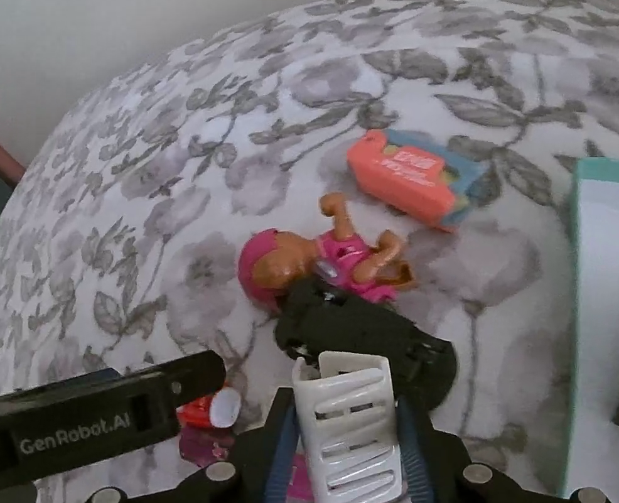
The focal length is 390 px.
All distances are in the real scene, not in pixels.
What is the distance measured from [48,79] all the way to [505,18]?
96.7 centimetres

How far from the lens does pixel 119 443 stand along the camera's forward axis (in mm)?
93

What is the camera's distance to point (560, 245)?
15.2 cm

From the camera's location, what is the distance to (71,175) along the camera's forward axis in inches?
18.14

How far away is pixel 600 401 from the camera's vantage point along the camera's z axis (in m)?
0.110

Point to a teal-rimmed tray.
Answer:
(582, 245)

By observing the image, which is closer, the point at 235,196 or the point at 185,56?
the point at 235,196

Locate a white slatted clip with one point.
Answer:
(347, 421)

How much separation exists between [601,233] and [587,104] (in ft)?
0.330

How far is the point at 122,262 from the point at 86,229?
0.097 m

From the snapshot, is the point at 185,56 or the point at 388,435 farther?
the point at 185,56

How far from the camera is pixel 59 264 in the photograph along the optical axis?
34.2 centimetres

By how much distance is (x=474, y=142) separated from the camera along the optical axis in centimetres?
19.7

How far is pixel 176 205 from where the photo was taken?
0.946 feet

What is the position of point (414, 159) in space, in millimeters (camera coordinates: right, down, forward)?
(52, -47, 186)

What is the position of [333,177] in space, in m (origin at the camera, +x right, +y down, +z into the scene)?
(0.014, -0.045, 0.231)

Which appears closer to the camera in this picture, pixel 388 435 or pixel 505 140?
pixel 388 435

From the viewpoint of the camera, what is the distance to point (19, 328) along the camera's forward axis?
333mm

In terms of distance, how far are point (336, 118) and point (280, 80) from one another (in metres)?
0.097
